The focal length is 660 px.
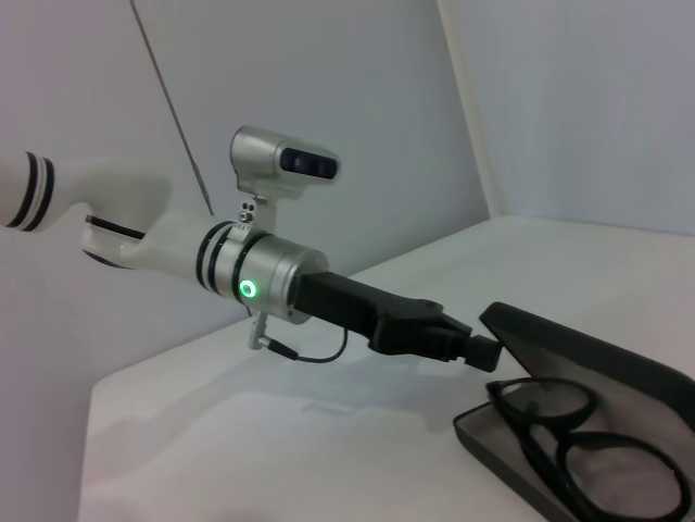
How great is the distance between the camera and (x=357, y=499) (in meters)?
0.42

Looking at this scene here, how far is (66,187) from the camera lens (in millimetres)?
468

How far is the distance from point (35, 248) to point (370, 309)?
458 mm

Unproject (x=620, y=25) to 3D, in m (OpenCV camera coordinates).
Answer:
(0.245, -0.219, 0.614)

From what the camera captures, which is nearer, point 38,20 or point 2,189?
point 2,189

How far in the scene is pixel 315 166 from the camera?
1.512 ft

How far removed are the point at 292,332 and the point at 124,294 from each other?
7.95 inches

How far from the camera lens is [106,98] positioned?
2.313 ft

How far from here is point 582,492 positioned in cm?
34.8

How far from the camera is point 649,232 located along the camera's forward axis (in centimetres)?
68.9

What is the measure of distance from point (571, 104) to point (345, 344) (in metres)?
0.35

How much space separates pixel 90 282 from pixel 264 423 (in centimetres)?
31.4

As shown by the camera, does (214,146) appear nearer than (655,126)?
No

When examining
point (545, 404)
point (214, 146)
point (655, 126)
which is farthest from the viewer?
point (214, 146)

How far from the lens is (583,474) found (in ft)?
1.19

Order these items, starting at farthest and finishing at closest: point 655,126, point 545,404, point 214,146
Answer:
point 214,146 → point 655,126 → point 545,404

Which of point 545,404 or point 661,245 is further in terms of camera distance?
point 661,245

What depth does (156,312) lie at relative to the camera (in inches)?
30.78

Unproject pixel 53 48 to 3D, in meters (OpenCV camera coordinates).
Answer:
(-0.306, -0.218, 0.674)

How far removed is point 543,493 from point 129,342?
0.56 meters

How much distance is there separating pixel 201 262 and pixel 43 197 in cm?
11.6

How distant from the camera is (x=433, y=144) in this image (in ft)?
2.94

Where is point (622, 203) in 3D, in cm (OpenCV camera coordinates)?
(28.5, -6.3, 70.6)
